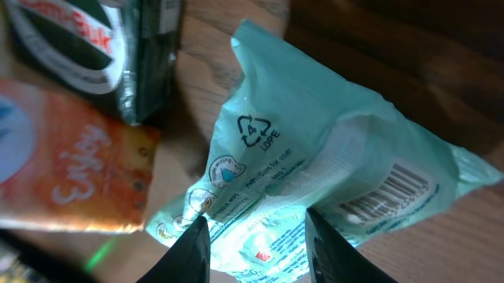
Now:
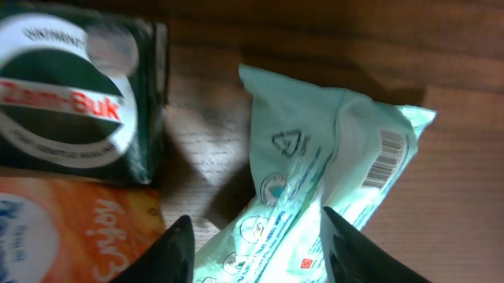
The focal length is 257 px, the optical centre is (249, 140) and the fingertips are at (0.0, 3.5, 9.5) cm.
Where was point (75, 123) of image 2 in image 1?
[76, 44]
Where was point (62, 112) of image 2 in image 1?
[65, 29]
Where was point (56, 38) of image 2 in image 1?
out of view
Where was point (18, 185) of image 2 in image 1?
[15, 90]
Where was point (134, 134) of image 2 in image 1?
[123, 72]
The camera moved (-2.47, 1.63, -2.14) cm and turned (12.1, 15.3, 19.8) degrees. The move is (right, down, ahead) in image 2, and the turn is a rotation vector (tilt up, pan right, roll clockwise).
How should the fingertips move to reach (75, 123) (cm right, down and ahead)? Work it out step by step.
Match in image 1: (76, 44)
Lens distortion: small
With the camera's turn undone = (76, 44) rotated by (-12.1, -15.3, -19.8) degrees = (-59, 175)
Parallax in x = -59 - 75 = -134 px
Pixels from centre = -59 - 249 = -308 px
Depth = (focal length × move right - pixels from centre × move ahead) / parallax = (257 × (-2.47) - (-308) × (-2.14)) / (-134) = (-634.79 - 659.12) / (-134) = -1293.91 / (-134) = 9.7 cm
Right of the camera = (x - centre x) × depth / focal length = (75 - 249) × 9.7 / 257 = -6.6 cm
Down from the camera = (y - centre y) × depth / focal length = (123 - 140) × 9.7 / 257 = -0.6 cm
From the fingertips = (right, down, depth) - fingertips = (-6.6, -0.6, 9.7) - (0.0, 3.5, 9.5) = (-6.6, -4.1, 0.2) cm
Is that point where the fingertips would close? no
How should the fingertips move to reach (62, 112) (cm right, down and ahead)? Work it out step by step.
Match in image 1: (65, 29)
Lens distortion: small
With the camera's turn undone = (65, 29) rotated by (-12.1, -15.3, -19.8) degrees = (-80, 162)
Parallax in x = -80 - 62 = -142 px
Pixels from centre = -80 - 249 = -329 px
Depth = (focal length × move right - pixels from centre × move ahead) / parallax = (257 × (-2.47) - (-329) × (-2.14)) / (-142) = (-634.79 - 704.06) / (-142) = -1338.85 / (-142) = 9.4 cm
Right of the camera = (x - centre x) × depth / focal length = (62 - 249) × 9.4 / 257 = -6.8 cm
Down from the camera = (y - centre y) × depth / focal length = (112 - 140) × 9.4 / 257 = -1.0 cm
From the fingertips = (right, down, depth) - fingertips = (-6.8, -1.0, 9.4) - (0.0, 3.5, 9.5) = (-6.8, -4.5, -0.1) cm
Is that point where the fingertips would close? no
